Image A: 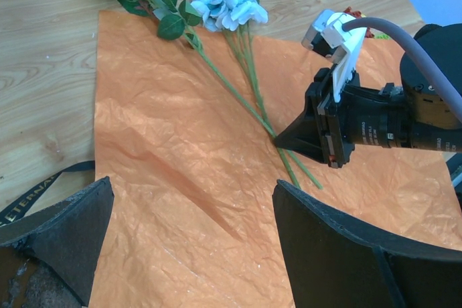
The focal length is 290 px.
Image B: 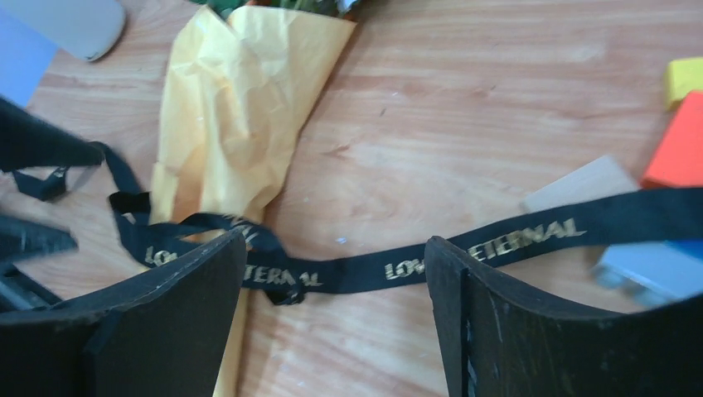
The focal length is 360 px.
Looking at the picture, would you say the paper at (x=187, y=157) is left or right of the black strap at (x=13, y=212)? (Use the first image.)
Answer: Right
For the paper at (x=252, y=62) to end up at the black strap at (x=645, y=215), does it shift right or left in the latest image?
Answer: Right
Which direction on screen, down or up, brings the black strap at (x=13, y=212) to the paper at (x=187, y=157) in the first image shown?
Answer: Up
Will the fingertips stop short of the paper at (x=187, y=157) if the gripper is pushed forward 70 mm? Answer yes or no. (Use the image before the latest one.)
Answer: Yes
